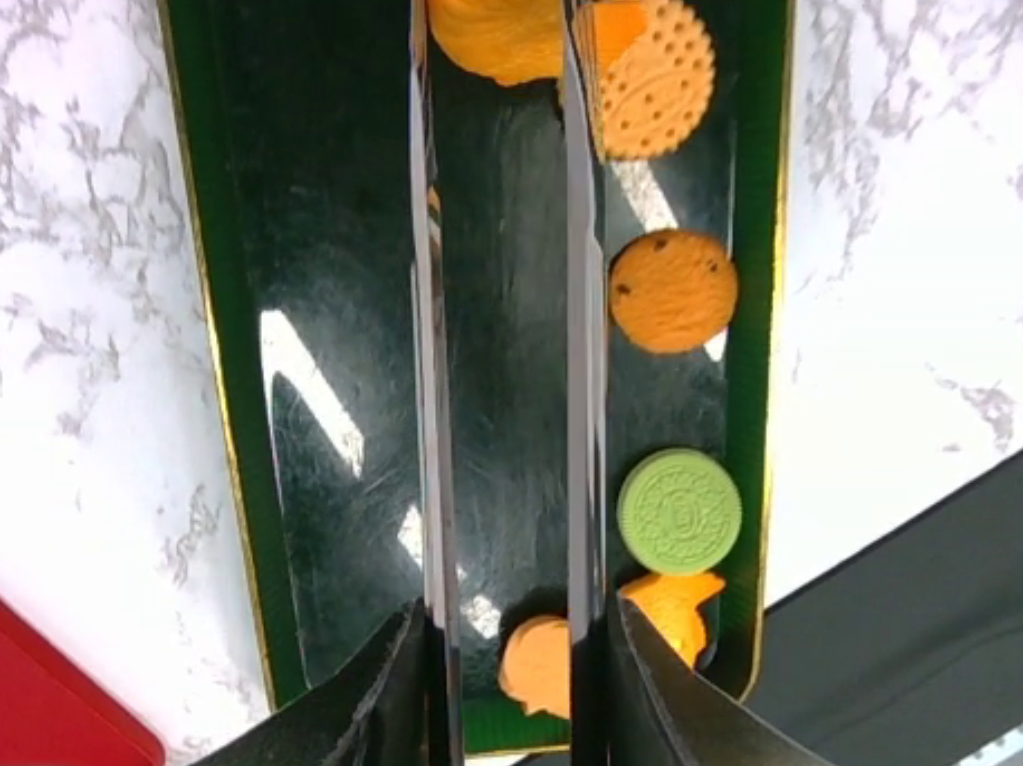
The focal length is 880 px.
Prompt: Can you tell how far the green cookie is from the camera?
1. 31.2 centimeters
2. 18.8 centimeters
Response: 1. 31.2 centimeters

Prompt: Would you mind estimating how wide the green cookie is?
1. 3.1 centimeters
2. 4.5 centimeters
Response: 2. 4.5 centimeters

Prompt: How far away from the viewer does the tray located at 287,59 sit?
1. 57.2 centimeters
2. 26.5 centimeters
Response: 2. 26.5 centimeters

